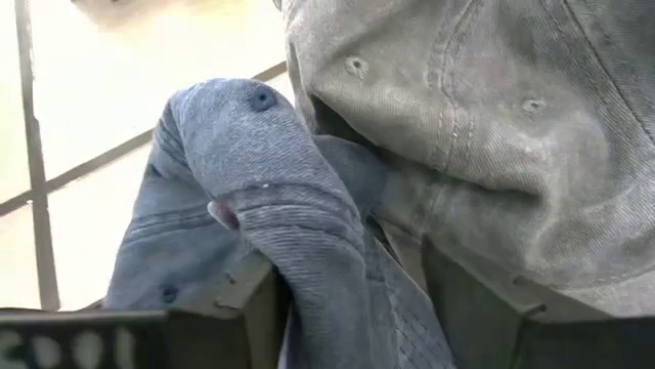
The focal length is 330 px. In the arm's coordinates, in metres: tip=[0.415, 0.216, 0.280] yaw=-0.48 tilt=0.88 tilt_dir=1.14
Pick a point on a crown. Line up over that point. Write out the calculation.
Crown: pixel (297, 206)
Going straight down, the gripper lands at: (360, 244)
Offset right in the picture ≈ -0.017 m
Offset up in the picture ≈ 0.001 m
Picture right, in the arm's axes = (cos(yaw), sin(yaw)) = (cos(-0.48), sin(-0.48)) = (0.887, -0.462)
Picture up, in the arm's axes = (-sin(yaw), cos(yaw)) = (0.462, 0.887)
Move = offset right × picture right + offset up × picture up = -0.017 × (0.887, -0.462) + 0.001 × (0.462, 0.887) = (-0.015, 0.009) m
New position = tip + move = (0.415, 0.216) + (-0.015, 0.009) = (0.400, 0.225) m
Length of the move = √((-0.015)² + 0.009²) = 0.017 m
Lined up before moving (within 0.02 m)? 0.017 < 0.02, so yes
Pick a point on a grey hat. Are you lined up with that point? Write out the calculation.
Grey hat: pixel (492, 133)
Going straight down, the gripper lands at: (360, 244)
Offset right in the picture ≈ 0.045 m
Offset up in the picture ≈ 0.032 m
Picture right, in the arm's axes = (cos(yaw), sin(yaw)) = (cos(-0.48), sin(-0.48)) = (0.887, -0.462)
Picture up, in the arm's axes = (-sin(yaw), cos(yaw)) = (0.462, 0.887)
Move = offset right × picture right + offset up × picture up = 0.045 × (0.887, -0.462) + 0.032 × (0.462, 0.887) = (0.055, 0.008) m
New position = tip + move = (0.415, 0.216) + (0.055, 0.008) = (0.470, 0.224) m
Length of the move = √(0.055² + 0.008²) = 0.056 m
Lined up (within 0.02 m)? 0.056 ≥ 0.02, so no
